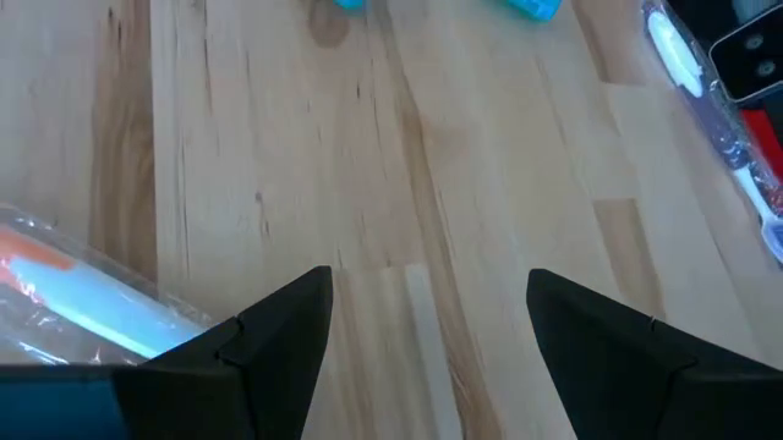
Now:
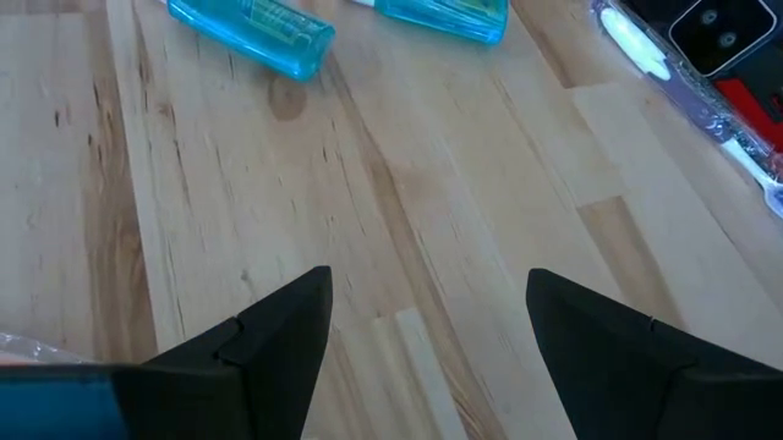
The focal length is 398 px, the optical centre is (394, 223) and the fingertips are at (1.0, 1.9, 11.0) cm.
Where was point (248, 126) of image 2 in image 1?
[284, 42]
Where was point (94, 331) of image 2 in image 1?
[91, 216]
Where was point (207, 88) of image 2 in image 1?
out of view
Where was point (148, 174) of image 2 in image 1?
[170, 65]
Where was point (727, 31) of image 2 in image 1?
[767, 60]
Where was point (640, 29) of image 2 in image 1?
[683, 40]
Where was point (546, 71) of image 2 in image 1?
[586, 60]
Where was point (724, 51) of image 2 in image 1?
[759, 80]
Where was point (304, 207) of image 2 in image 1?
[329, 138]
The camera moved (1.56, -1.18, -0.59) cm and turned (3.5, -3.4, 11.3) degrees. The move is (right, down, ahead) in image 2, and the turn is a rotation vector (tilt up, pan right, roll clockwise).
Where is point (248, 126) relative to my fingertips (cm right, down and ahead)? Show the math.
Match in image 1: (284, 42)
Lens distortion: small
Corrected for the turn = (284, 42) rotated by (-3.5, 3.4, -11.3) degrees = (282, 95)
Disparity in x = 282 − 248 = 34 px
Pixels from centre = 282 − 394 = -112 px
Depth = (focal length × move right − pixels from centre × move ahead) / disparity = (398 × 1.56 − (-112) × (-0.59)) / 34 = (620.88 − 66.08) / 34 = 554.8 / 34 = 16.3 cm
Right of the camera = (x − centre x) × depth / focal length = (248 − 394) × 16.3 / 398 = -6.0 cm
Down from the camera = (y − centre y) × depth / focal length = (126 − 223) × 16.3 / 398 = -4.0 cm
From the fingertips = (right, down, depth) − fingertips = (-6.0, -4.0, 16.3) − (1.0, 1.9, 11.0) = (-7.0, -5.9, 5.3) cm
Would closing now pinch that exact spot? no
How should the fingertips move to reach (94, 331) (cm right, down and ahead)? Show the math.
Match in image 1: (91, 216)
Lens distortion: small
Corrected for the turn = (91, 216) rotated by (-3.5, 3.4, -11.3) degrees = (132, 295)
Disparity in x = 132 − 94 = 38 px
Pixels from centre = 132 − 394 = -262 px
Depth = (focal length × move right − pixels from centre × move ahead) / disparity = (398 × 1.56 − (-262) × (-0.59)) / 38 = (620.88 − 154.58) / 38 = 466.3 / 38 = 12.3 cm
Right of the camera = (x − centre x) × depth / focal length = (94 − 394) × 12.3 / 398 = -9.3 cm
Down from the camera = (y − centre y) × depth / focal length = (331 − 223) × 12.3 / 398 = 3.3 cm
From the fingertips = (right, down, depth) − fingertips = (-9.3, 3.3, 12.3) − (1.0, 1.9, 11.0) = (-10.3, 1.4, 1.3) cm
Would closing now pinch that exact spot? no
